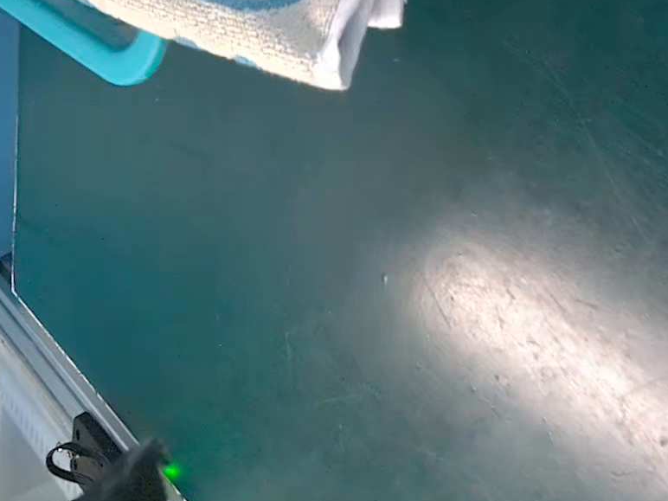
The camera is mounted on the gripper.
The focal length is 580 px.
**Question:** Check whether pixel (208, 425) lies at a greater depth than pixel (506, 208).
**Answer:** Yes

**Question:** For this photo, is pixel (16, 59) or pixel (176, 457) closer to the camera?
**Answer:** Pixel (176, 457)

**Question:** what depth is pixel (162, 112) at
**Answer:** 41 centimeters

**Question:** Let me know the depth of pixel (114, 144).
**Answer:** 46 centimeters

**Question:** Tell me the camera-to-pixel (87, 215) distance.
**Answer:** 51 centimeters

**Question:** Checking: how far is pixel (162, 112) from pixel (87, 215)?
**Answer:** 15 centimeters

